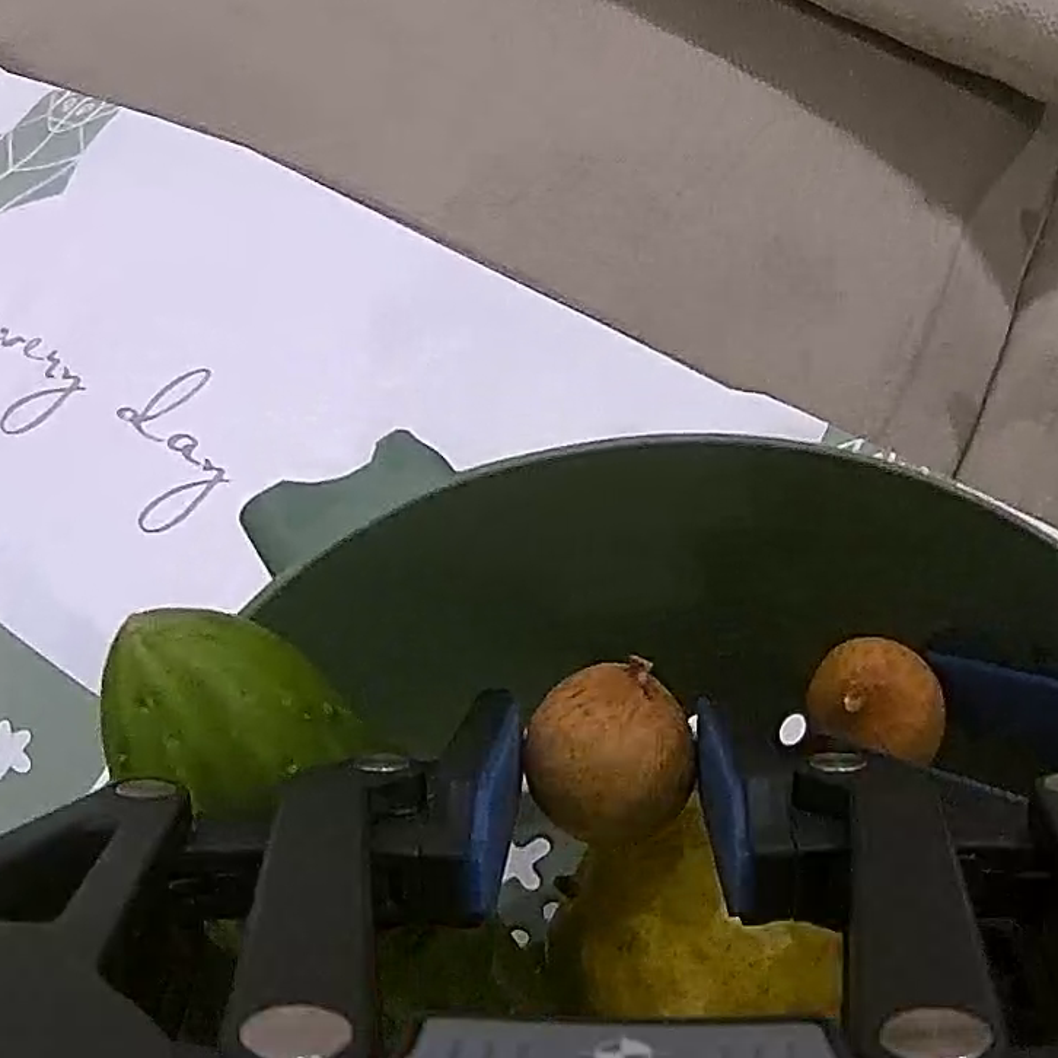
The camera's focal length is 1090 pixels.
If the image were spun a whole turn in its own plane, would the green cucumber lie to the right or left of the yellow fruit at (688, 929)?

left

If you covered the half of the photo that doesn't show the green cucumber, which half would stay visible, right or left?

left

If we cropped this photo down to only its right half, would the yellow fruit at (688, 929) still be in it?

yes

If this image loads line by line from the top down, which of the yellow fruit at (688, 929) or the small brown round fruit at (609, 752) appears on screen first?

the small brown round fruit

